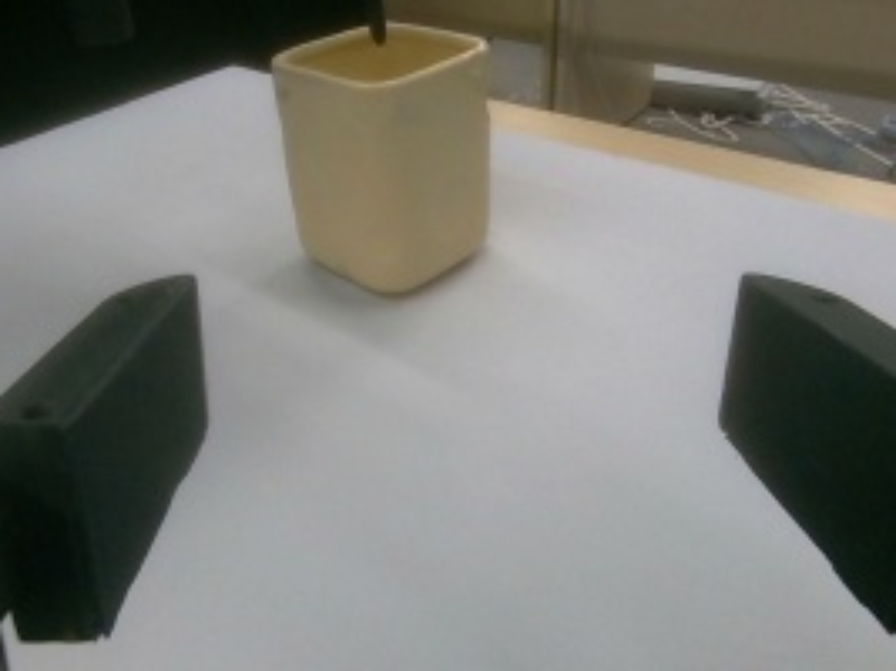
the cream square cup seen at <380, 105> est. width ... 9 cm
